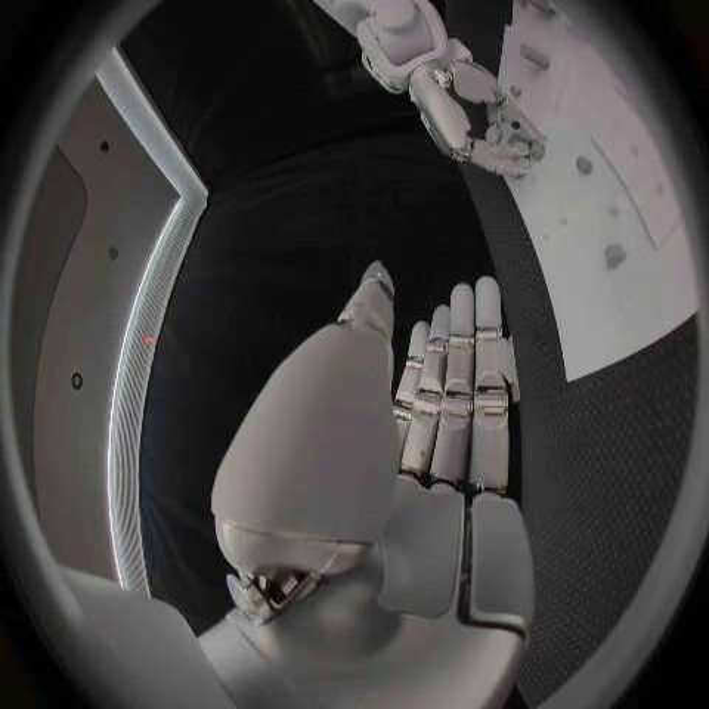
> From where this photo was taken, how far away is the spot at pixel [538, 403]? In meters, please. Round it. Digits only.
0.24
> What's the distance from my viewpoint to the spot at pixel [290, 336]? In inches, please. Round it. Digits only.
31
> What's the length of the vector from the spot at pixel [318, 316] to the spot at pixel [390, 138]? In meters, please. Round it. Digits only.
1.18
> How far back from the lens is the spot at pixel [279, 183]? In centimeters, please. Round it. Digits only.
114
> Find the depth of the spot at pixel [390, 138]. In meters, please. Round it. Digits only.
1.09
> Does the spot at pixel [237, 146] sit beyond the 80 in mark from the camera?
No.
